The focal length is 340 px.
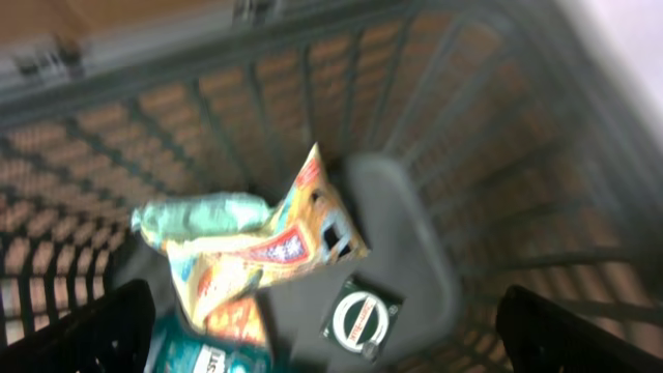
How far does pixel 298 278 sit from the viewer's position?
1.232 ft

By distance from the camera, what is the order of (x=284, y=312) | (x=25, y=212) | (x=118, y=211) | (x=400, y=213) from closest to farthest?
1. (x=25, y=212)
2. (x=118, y=211)
3. (x=284, y=312)
4. (x=400, y=213)

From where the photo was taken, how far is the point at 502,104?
23.0 cm

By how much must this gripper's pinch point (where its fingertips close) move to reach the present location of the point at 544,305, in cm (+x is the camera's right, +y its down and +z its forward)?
(5.2, -0.5, -1.4)

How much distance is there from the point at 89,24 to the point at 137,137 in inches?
9.97

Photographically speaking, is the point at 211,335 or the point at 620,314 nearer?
the point at 620,314

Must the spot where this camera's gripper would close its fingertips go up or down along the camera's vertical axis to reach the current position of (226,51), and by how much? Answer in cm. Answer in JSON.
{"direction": "up", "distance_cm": 10.8}

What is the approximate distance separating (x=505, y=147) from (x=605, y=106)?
0.072m

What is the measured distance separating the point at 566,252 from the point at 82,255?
412mm

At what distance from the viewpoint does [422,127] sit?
12.98 inches

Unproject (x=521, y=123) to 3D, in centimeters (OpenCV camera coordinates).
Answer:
(12.4, -4.2, 22.1)

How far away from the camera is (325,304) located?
0.368 m

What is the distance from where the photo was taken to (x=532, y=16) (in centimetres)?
19.4

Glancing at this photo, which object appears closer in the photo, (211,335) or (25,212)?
(25,212)

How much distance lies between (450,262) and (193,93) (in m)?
0.310

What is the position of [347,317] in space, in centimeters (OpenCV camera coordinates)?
(1.4, 14.1, 36.3)

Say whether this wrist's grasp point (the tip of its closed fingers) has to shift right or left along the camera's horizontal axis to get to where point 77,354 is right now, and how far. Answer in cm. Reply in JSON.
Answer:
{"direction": "left", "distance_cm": 4.6}

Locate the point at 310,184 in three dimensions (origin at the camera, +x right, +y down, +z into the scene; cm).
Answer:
(-2.3, -0.2, 32.2)

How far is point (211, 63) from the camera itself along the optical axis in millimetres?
187

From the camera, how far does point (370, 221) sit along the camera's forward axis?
1.302 feet

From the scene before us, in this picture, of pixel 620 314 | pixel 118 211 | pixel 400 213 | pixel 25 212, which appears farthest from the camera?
pixel 400 213

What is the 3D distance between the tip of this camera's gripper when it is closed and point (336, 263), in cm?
29.1

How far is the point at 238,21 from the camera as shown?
170 mm

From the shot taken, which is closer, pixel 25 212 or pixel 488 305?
pixel 25 212

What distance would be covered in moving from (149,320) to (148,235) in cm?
22.4

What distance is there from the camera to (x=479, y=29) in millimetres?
217

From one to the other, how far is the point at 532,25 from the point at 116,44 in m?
0.223
